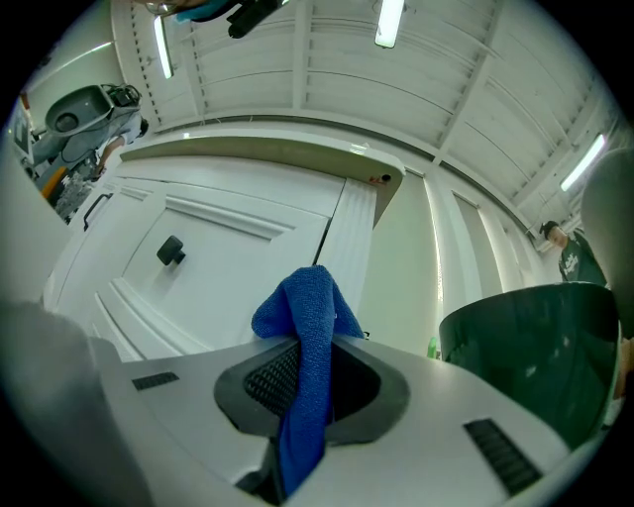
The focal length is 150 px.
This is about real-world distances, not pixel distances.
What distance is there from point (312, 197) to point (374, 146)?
199.8 centimetres

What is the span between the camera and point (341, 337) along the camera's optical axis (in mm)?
93

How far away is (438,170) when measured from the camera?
146.8cm

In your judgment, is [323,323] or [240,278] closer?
[323,323]

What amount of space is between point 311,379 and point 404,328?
0.910 m

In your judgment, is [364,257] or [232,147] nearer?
[364,257]

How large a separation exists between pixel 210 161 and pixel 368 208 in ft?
0.998

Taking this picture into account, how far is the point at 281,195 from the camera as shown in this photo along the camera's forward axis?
0.187 meters

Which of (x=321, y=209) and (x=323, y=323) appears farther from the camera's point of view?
(x=321, y=209)

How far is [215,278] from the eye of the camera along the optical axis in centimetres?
13.3

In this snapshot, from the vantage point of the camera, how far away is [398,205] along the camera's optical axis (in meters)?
1.222

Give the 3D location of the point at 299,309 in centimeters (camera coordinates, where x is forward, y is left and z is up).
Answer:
(9.6, 1.2, -3.4)

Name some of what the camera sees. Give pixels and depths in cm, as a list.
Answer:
- post [352, 238]: 16.2 cm
- blue cloth [304, 347]: 8.5 cm

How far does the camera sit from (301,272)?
0.104 m

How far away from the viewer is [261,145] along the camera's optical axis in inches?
8.08

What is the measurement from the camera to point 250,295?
0.418ft

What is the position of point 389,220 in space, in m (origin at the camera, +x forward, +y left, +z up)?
(1.115, -0.582, 0.304)

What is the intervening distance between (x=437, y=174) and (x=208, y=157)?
222.5cm
